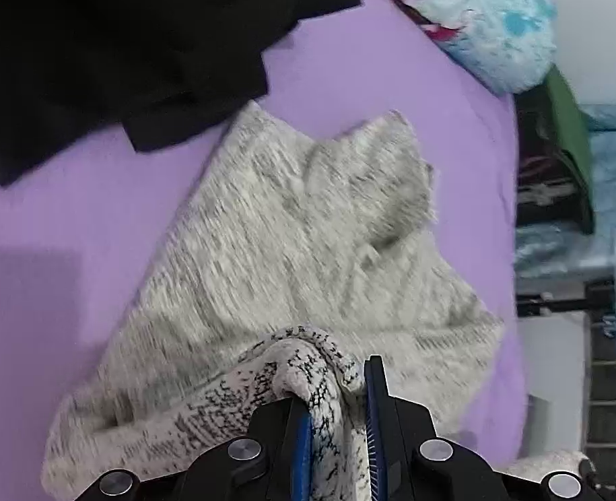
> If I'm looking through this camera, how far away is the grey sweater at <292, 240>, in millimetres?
It's 361 millimetres away.
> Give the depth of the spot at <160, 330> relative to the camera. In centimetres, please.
It's about 27.6 centimetres away.
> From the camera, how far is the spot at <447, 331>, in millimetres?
Somewhere near 489 millimetres.
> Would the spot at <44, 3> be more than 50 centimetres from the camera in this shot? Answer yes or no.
no
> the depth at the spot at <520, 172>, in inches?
Somewhere near 36.6 inches.
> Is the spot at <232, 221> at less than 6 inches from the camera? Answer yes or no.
no
